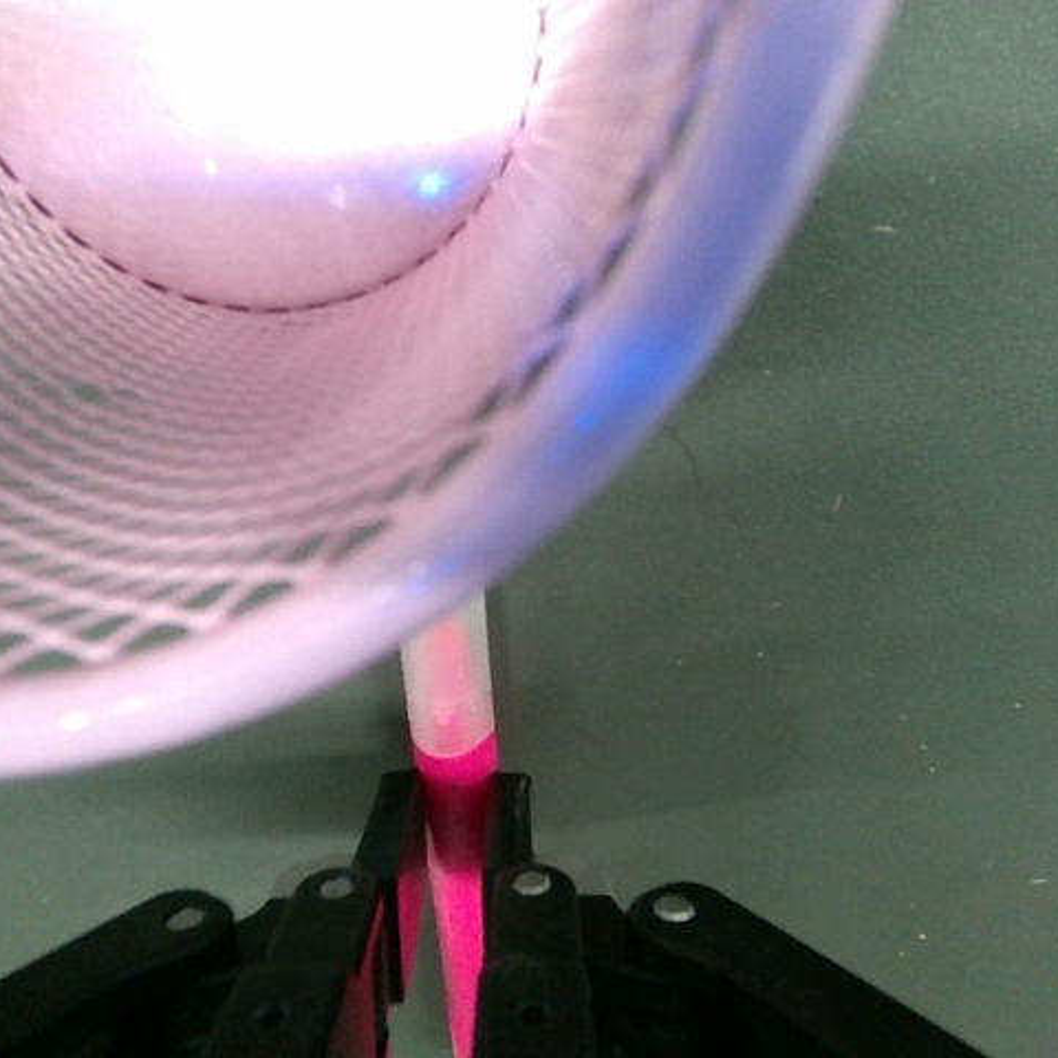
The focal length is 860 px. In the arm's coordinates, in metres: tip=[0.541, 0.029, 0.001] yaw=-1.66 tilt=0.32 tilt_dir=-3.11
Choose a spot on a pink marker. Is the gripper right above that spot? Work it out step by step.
Pink marker: pixel (448, 660)
Where the gripper would land: (457, 861)
Offset right in the image ≈ 0.001 m
Offset up in the image ≈ 0.045 m
Image right, in the arm's axes = (cos(yaw), sin(yaw)) = (cos(-1.66), sin(-1.66)) = (-0.089, -0.996)
Image up, in the arm's axes = (-sin(yaw), cos(yaw)) = (0.996, -0.089)
Move = offset right × image right + offset up × image up = 0.001 × (-0.089, -0.996) + 0.045 × (0.996, -0.089) = (0.045, -0.005) m
New position = tip + move = (0.541, 0.029) + (0.045, -0.005) = (0.586, 0.024) m
Length of the move = √(0.045² + (-0.005)²) = 0.045 m
Lined up (within 0.02 m)? 0.045 ≥ 0.02, so no
